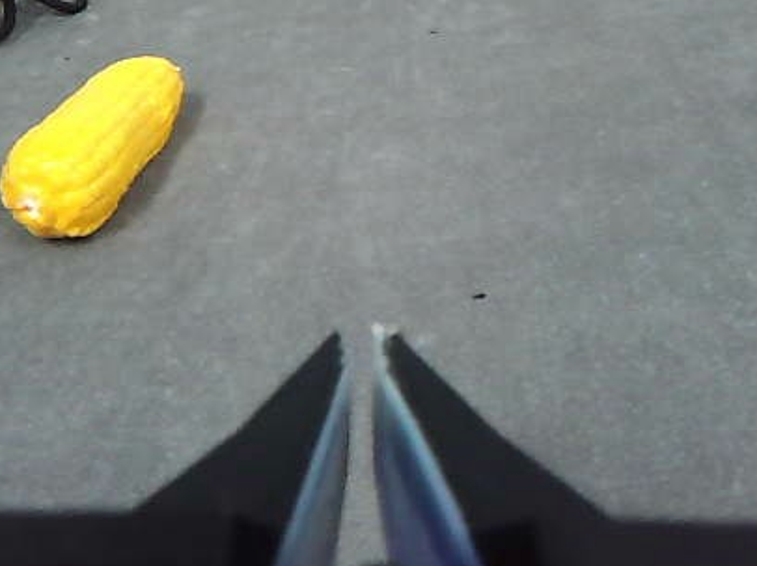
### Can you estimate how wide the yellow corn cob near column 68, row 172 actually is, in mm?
I'd estimate 45 mm.

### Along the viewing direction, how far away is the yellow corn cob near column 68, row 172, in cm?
It's roughly 33.3 cm from the lens.

